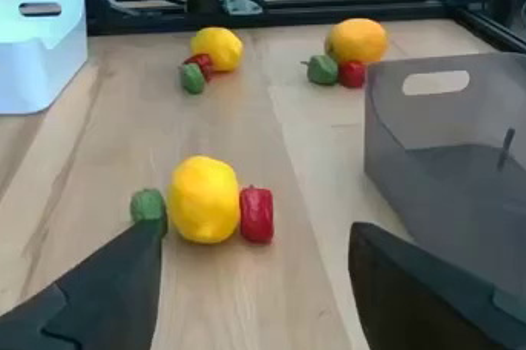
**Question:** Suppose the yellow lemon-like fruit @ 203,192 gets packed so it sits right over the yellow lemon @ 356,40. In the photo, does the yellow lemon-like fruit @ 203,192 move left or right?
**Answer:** Right.

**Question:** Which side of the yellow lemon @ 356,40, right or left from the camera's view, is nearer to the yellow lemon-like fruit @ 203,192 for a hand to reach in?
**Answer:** Left.

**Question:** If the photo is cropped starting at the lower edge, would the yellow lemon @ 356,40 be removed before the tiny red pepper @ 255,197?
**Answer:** No.

